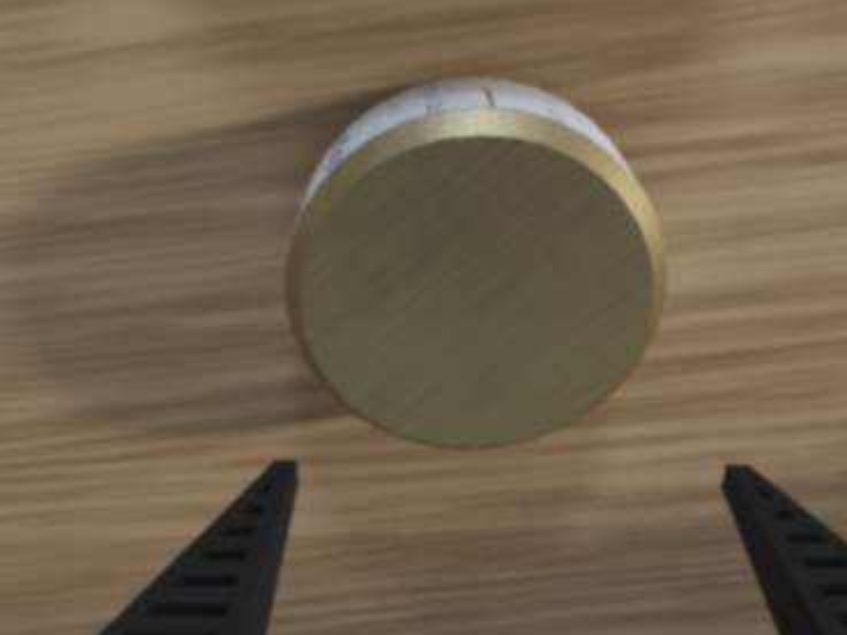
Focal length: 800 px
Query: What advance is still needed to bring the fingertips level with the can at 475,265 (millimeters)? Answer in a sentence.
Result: Measured along the approach axis, the fingertips are short of the can at 475,265 by 55 millimeters.
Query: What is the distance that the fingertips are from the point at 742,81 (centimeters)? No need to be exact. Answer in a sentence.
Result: Right now, the point at 742,81 is 12 centimeters from the gripper tips.
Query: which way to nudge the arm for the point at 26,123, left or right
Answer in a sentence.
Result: The lateral correction needed for the point at 26,123 is to the left.
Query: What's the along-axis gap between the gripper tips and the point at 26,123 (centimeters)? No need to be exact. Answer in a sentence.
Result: The axial distance from the jaws to the point at 26,123 is 9 centimeters.
